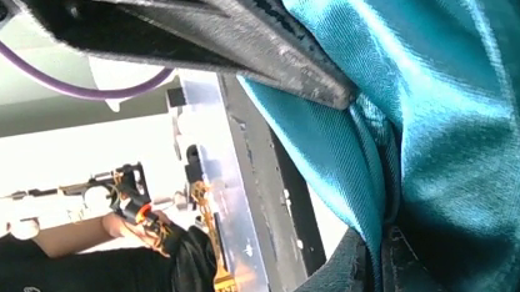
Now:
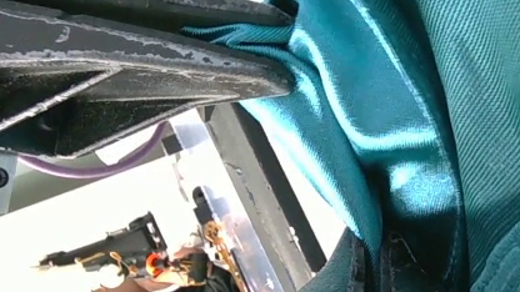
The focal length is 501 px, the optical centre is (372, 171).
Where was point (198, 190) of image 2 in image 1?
[193, 148]
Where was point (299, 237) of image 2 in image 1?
[292, 201]
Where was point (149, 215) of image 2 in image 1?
[138, 164]
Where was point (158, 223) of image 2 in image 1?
[145, 174]
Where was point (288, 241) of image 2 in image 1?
[279, 204]
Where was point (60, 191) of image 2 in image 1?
[53, 127]
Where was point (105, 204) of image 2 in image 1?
[96, 148]
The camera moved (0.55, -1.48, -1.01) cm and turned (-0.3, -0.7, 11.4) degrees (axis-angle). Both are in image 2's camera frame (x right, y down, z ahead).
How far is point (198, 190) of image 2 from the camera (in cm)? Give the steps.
In image 1: (193, 148)
Lens distortion: small
Without the rotation = (193, 148) rotated by (0.3, 0.7, -11.4) degrees = (199, 181)
Shift in y = 181 - 190 = -9 px, too small to triangulate
Depth ≈ 78.6 cm
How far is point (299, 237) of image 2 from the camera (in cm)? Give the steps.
In image 1: (292, 201)
Lens distortion: small
Without the rotation = (292, 201) rotated by (0.3, 0.7, -11.4) degrees = (305, 213)
Shift in y = 213 - 237 = -24 px
Pixels from centre = 213 - 171 = 42 px
Depth = (focal length * move down - pixels from centre * move ahead) / shift = (501 * (-1.48) - 42 * (-1.01)) / (-24) = (-741.48 - (-42.42)) / (-24) = -699.06 / (-24) = 29.1 cm
